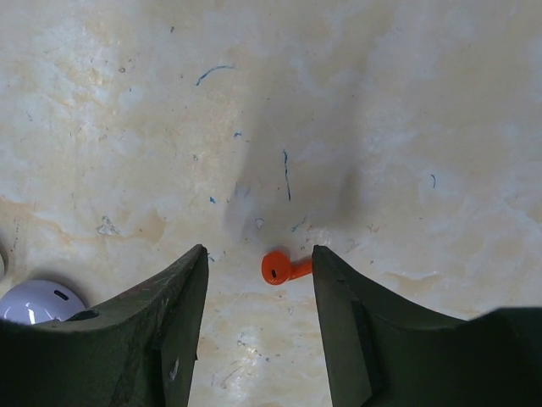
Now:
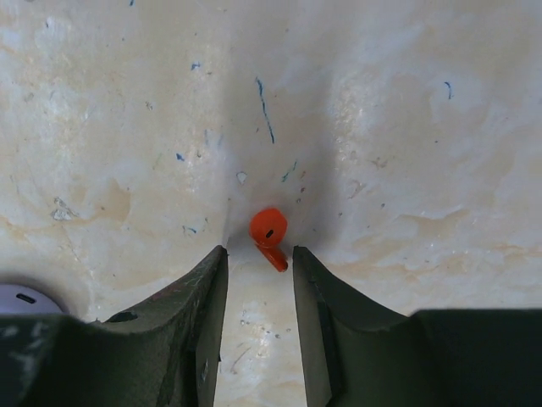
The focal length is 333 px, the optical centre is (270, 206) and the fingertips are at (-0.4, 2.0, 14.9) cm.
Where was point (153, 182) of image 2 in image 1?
[187, 216]
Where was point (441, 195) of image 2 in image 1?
[421, 261]
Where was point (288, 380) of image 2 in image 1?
[271, 401]
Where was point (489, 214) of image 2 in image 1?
[459, 283]
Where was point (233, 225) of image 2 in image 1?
[246, 260]
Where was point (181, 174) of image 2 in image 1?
[211, 213]
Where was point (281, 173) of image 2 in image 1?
[292, 224]
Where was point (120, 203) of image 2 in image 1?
[156, 228]
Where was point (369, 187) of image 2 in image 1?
[362, 246]
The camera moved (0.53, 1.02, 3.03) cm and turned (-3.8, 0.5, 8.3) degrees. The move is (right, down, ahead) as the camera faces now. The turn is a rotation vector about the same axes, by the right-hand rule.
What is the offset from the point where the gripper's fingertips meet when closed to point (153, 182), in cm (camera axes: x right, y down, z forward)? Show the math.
In image 1: (187, 216)
Lens distortion: small
Without the rotation = (187, 216) rotated by (3.8, -0.5, -8.3) degrees = (185, 206)
Parallax in x = 185 - 153 = 32 px
Pixels from centre = 185 - 270 = -85 px
Depth = (focal length * move right - pixels from centre * move ahead) / parallax = (333 * 0.53 - (-85) * 3.03) / 32 = (176.49 - (-257.55)) / 32 = 434.04 / 32 = 13.6 cm
Right of the camera = (x - centre x) * depth / focal length = (153 - 270) * 13.6 / 333 = -4.8 cm
Down from the camera = (y - centre y) * depth / focal length = (182 - 206) * 13.6 / 333 = -1.0 cm
Offset = (right, down, depth) - fingertips = (-4.8, -1.0, 13.6) - (-0.4, 2.0, 14.9) = (-4.4, -3.0, -1.3) cm
Would closing now pinch that exact spot? no
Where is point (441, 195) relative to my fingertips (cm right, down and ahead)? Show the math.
In image 1: (421, 261)
Lens distortion: small
Without the rotation = (421, 261) rotated by (3.8, -0.5, -8.3) degrees = (421, 217)
Parallax in y = 217 - 195 = 22 px
Pixels from centre = 217 - 206 = 11 px
Depth = (focal length * move down - pixels from centre * move ahead) / parallax = (333 * 1.02 - 11 * 3.03) / 22 = (339.66 - 33.33) / 22 = 306.33 / 22 = 13.9 cm
Right of the camera = (x - centre x) * depth / focal length = (441 - 270) * 13.9 / 333 = 7.1 cm
Down from the camera = (y - centre y) * depth / focal length = (195 - 206) * 13.9 / 333 = -0.5 cm
Offset = (right, down, depth) - fingertips = (7.1, -0.5, 13.9) - (-0.4, 2.0, 14.9) = (7.5, -2.5, -1.0) cm
Would closing now pinch that exact spot? no
